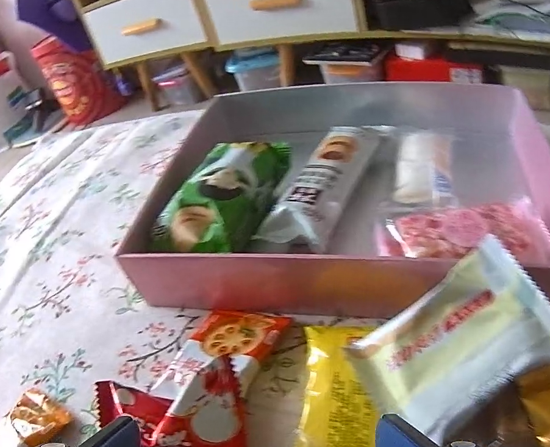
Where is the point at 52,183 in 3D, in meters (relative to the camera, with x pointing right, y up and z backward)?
(-0.235, 0.051, -0.447)

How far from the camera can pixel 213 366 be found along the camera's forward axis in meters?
0.191

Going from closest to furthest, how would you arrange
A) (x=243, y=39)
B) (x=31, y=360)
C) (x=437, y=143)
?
(x=31, y=360), (x=437, y=143), (x=243, y=39)

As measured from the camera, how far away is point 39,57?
1.341 m

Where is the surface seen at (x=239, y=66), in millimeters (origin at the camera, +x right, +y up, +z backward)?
(-91, 424, -1172)

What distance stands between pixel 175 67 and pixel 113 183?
3.170ft

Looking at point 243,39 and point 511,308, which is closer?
point 511,308

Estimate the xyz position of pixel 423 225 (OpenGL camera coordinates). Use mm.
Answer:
(80, 1, -239)

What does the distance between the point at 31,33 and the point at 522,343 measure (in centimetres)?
192.9

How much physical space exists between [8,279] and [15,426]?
0.564 feet

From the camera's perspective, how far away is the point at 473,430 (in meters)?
0.162

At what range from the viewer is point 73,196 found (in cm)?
40.6

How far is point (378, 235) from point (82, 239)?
234 millimetres

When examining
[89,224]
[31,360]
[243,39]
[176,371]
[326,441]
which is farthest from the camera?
[243,39]

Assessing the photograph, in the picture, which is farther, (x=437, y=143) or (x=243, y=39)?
(x=243, y=39)

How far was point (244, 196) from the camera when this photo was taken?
273 millimetres

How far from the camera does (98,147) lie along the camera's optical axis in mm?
478

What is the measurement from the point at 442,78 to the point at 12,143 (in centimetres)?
154.9

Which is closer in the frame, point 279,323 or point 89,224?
point 279,323

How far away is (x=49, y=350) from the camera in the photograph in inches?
10.34

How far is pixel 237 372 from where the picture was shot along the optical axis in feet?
0.687

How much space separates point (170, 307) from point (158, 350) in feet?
0.101

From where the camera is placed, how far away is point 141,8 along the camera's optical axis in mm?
1095
